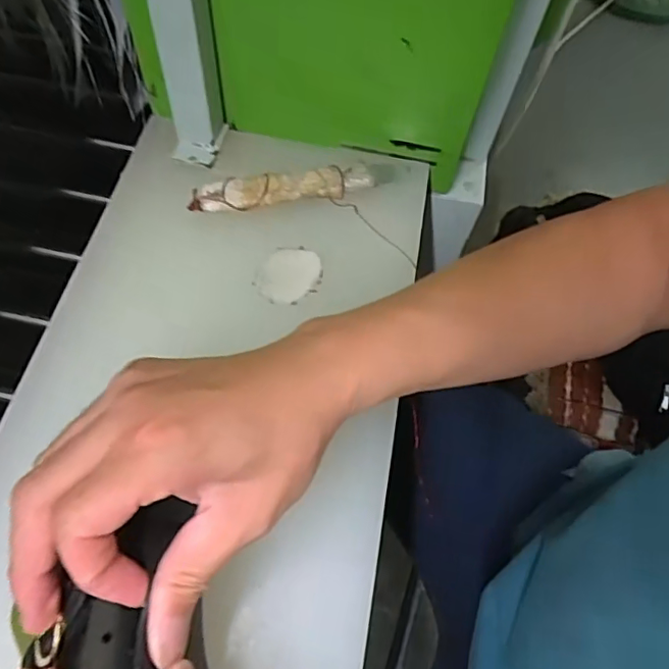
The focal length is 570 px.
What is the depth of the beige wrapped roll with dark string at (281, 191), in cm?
44.1
